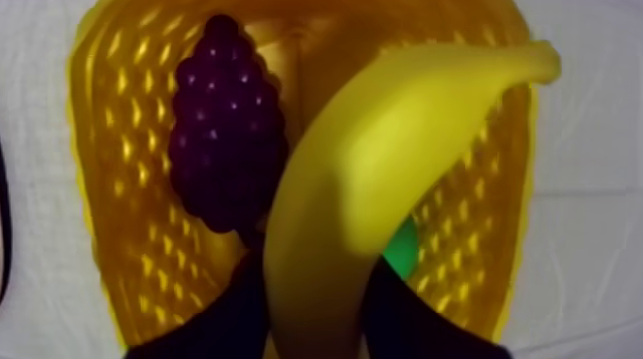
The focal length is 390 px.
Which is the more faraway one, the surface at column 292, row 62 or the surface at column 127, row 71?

The surface at column 292, row 62

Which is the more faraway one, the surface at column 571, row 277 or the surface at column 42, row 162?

The surface at column 571, row 277

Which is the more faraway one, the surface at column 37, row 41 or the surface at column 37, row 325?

The surface at column 37, row 325

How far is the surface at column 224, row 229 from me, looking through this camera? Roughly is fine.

20cm

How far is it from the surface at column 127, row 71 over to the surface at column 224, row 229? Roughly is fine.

9cm

